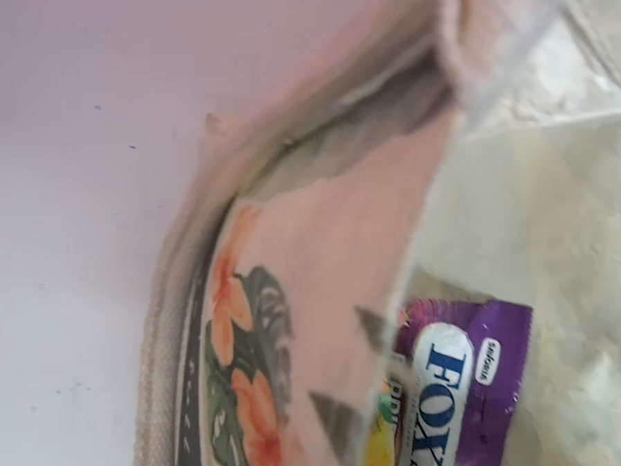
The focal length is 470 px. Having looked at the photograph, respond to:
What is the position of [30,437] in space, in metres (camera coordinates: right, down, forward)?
(-0.167, 0.115, 0.276)

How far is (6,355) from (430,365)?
0.249m

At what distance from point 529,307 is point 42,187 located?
0.296 metres

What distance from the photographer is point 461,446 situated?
0.216m

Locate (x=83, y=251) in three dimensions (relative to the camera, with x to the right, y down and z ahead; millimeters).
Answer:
(-149, 12, 303)

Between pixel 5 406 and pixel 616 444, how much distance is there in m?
0.324

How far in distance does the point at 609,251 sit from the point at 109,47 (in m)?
0.331

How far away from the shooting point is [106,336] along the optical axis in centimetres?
29.7

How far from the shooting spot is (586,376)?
20.6 cm

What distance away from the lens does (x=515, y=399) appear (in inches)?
8.40

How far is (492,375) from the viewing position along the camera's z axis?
214 millimetres

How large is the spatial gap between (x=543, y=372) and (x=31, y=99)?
13.54 inches

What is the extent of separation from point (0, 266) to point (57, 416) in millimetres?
94

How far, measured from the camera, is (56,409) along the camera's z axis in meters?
0.282

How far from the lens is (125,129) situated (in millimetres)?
326

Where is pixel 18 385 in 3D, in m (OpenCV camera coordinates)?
(-0.177, 0.086, 0.279)

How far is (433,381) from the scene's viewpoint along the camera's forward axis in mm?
219

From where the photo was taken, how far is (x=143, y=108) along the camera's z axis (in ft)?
1.092
